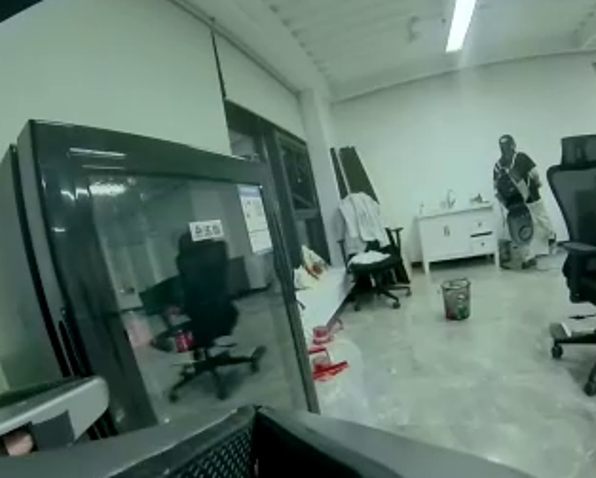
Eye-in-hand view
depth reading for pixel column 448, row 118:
3.67 m
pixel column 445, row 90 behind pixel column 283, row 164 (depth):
0.88 m
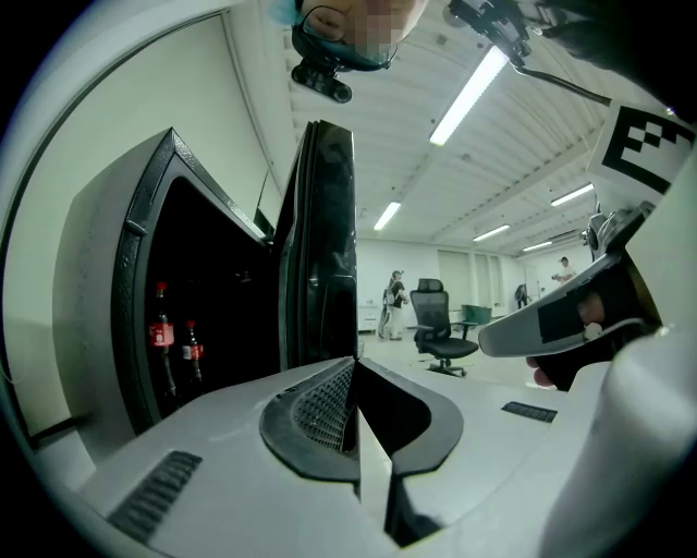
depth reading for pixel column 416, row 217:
3.77 m
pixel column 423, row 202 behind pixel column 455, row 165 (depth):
1.13 m
